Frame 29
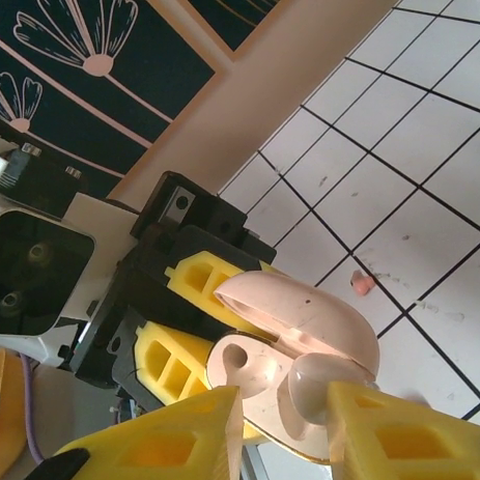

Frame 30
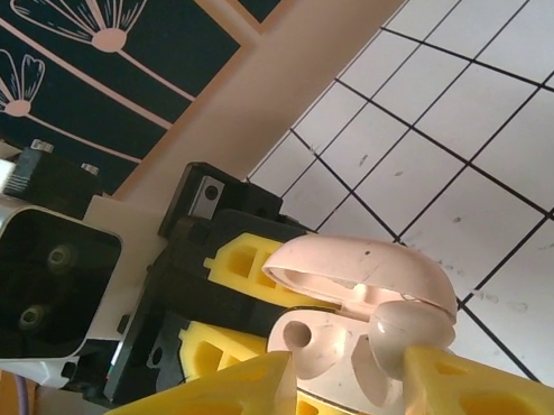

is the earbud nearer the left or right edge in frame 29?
Right.
